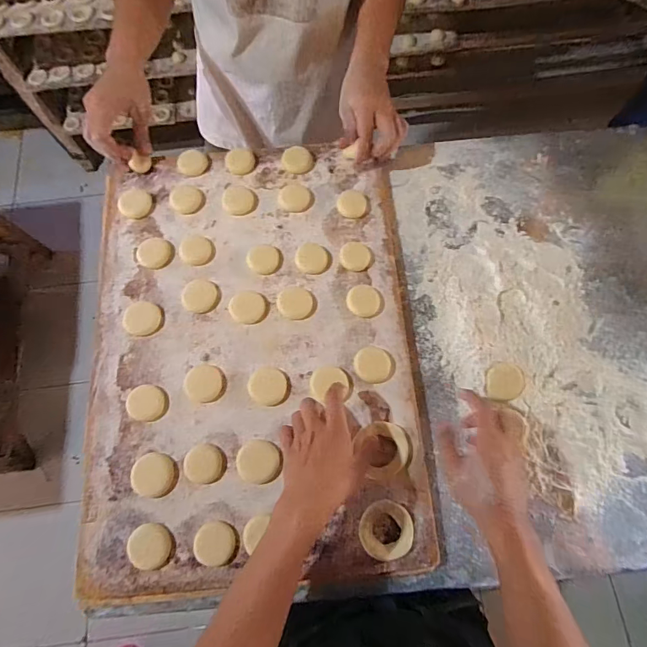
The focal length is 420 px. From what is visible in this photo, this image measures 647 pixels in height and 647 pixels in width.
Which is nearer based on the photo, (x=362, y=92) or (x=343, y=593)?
(x=343, y=593)

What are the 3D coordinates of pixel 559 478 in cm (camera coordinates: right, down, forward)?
(29.8, 19.5, 52.4)

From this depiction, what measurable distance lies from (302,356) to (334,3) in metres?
0.54

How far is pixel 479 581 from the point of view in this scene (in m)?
0.49

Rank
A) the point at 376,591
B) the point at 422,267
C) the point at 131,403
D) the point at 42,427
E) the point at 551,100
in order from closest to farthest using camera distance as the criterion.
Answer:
the point at 376,591, the point at 131,403, the point at 422,267, the point at 42,427, the point at 551,100

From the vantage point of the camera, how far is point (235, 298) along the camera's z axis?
1.918 feet

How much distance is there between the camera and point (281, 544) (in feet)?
1.28

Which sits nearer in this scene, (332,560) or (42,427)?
(332,560)

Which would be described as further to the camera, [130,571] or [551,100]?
[551,100]

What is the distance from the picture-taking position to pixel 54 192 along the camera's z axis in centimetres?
184.1

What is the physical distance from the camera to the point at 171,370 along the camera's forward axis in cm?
55.3

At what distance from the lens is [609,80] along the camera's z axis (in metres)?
1.73

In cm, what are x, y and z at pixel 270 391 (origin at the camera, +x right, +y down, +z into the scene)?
(-6.9, 8.9, 54.7)

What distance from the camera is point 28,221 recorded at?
5.258 ft

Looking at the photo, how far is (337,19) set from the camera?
659 mm

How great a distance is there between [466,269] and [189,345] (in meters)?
0.41

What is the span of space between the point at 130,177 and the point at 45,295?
1.14 meters

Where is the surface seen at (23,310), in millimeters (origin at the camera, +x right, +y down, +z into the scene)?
(-1050, -45, 1452)

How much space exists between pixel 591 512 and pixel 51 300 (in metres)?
1.71

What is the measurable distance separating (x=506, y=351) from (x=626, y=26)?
81.22 inches

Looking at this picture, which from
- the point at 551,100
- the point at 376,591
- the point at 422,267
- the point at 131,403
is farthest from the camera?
the point at 551,100

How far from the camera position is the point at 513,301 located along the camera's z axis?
59.7 centimetres

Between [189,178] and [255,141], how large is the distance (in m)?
0.27
